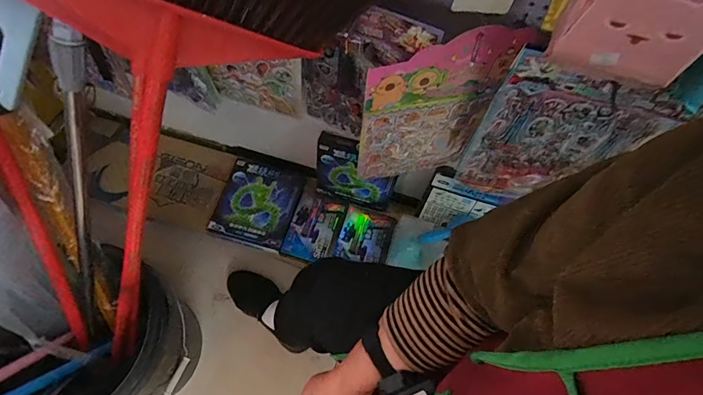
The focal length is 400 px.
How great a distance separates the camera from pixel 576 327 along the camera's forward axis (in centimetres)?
19.6

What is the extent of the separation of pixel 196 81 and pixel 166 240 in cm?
49.2

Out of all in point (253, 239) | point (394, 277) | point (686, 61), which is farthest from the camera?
point (253, 239)

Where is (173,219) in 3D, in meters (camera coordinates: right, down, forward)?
(-0.455, 0.057, 1.003)

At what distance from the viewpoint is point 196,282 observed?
3.153ft

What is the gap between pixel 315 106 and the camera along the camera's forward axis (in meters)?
0.68

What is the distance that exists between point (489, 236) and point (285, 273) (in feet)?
2.25

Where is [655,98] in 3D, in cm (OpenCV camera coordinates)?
(33.7, -11.0, 47.1)

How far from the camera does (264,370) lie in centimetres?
94.2

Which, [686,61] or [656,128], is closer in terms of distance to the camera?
[686,61]

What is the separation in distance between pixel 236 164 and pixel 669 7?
89.0cm

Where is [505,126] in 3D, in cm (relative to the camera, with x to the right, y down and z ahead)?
(20.6, -9.4, 55.7)

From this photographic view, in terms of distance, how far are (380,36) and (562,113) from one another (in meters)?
0.24

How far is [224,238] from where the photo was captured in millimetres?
959

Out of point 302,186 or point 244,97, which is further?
point 302,186

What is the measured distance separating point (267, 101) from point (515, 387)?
604mm

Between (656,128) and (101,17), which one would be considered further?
(656,128)

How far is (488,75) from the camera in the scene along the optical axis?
0.53 m

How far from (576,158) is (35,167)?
760 mm

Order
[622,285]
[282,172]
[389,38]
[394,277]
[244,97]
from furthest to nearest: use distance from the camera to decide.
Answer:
[282,172] > [244,97] > [394,277] > [389,38] > [622,285]

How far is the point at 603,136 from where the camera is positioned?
53.6 cm

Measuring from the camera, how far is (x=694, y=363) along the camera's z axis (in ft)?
0.51

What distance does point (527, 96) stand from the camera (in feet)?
1.67
